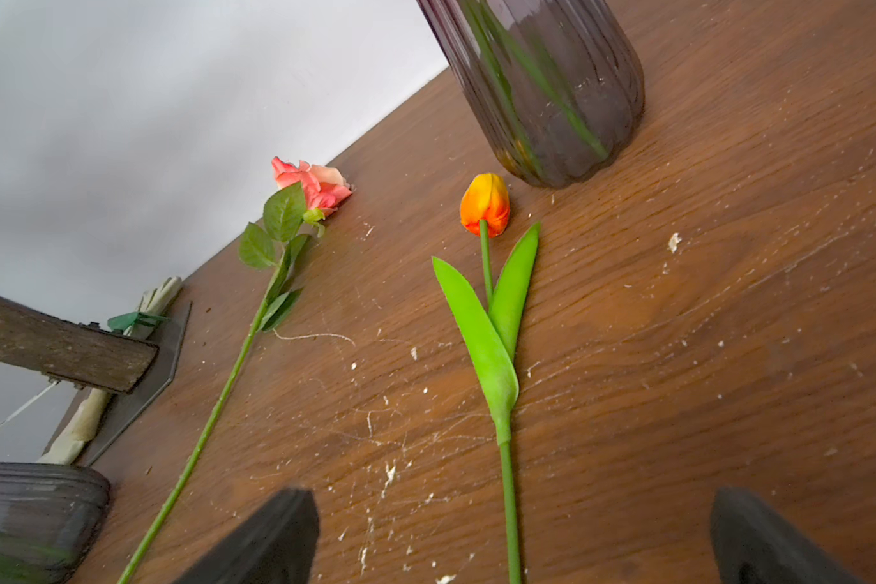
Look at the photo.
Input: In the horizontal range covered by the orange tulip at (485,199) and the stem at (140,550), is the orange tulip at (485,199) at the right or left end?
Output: right
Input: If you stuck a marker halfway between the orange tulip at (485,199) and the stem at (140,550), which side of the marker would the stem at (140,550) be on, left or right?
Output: left
